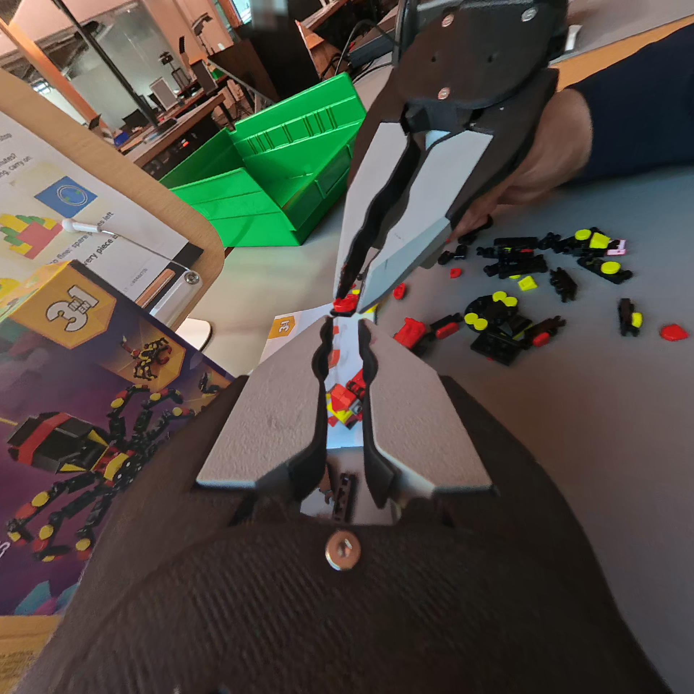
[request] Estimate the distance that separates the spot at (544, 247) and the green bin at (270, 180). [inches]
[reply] Estimated: 20.1in.
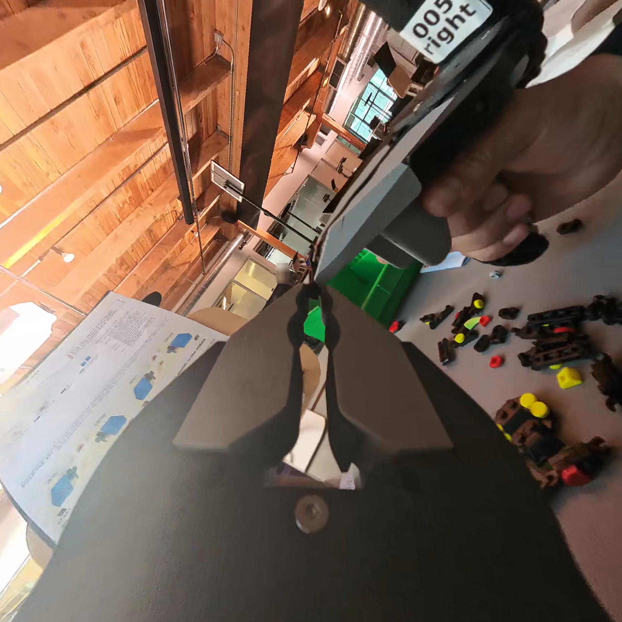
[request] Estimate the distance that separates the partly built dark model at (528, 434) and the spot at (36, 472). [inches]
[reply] Estimated: 20.1in.
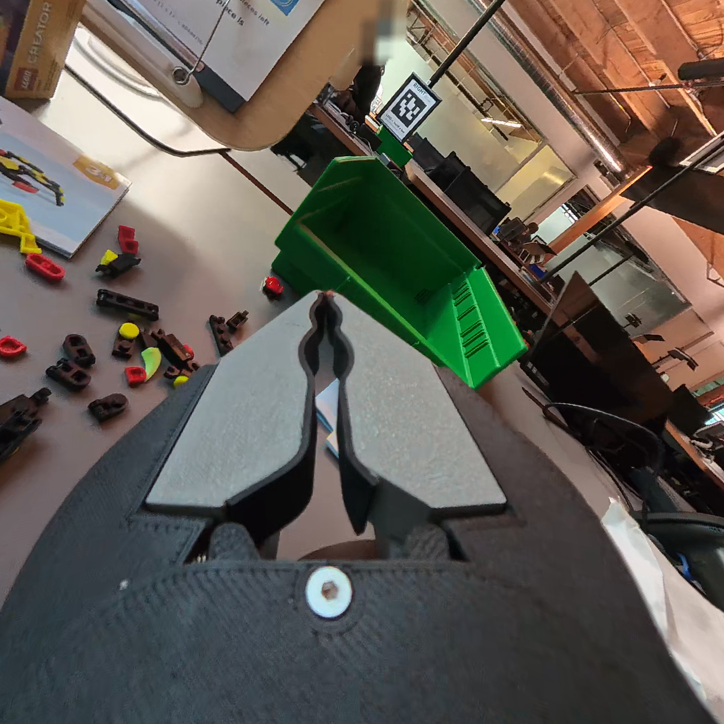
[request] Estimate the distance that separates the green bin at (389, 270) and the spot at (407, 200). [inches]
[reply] Estimated: 3.9in.
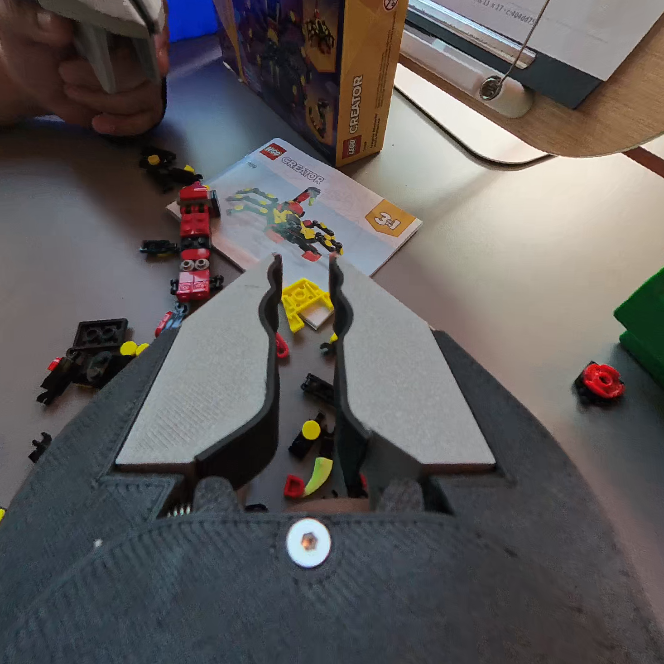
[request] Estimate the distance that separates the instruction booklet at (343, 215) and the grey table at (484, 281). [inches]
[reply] Estimated: 3.7in.
